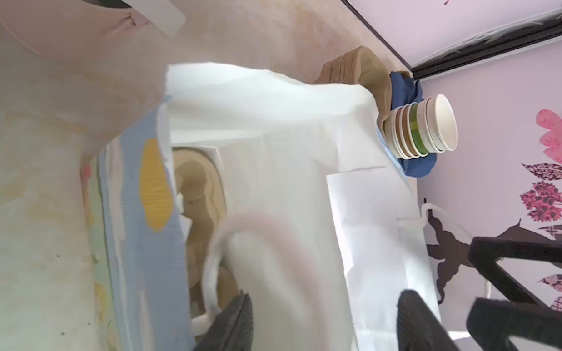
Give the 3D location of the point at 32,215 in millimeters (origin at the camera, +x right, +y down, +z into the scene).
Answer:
(-202, 28, 289)

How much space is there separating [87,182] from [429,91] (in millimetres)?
905

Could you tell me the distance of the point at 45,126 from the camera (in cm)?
29.5

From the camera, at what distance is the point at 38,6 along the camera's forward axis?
23.2cm

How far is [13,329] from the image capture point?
0.28 meters

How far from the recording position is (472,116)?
0.77m

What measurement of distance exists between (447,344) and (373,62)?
0.47m

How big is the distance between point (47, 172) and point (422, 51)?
908 millimetres

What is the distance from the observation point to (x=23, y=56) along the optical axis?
28.7 cm

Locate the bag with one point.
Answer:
(295, 160)

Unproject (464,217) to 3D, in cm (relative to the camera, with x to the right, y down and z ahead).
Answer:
(48.4, 10.3, 75.7)

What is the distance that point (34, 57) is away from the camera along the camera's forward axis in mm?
292

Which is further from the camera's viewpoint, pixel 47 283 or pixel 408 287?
pixel 47 283

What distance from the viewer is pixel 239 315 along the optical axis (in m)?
0.09

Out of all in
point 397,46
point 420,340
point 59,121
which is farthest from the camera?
point 397,46

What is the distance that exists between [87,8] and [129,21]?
0.03 metres

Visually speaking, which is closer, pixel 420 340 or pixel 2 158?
pixel 420 340

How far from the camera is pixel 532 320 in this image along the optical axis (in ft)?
0.36
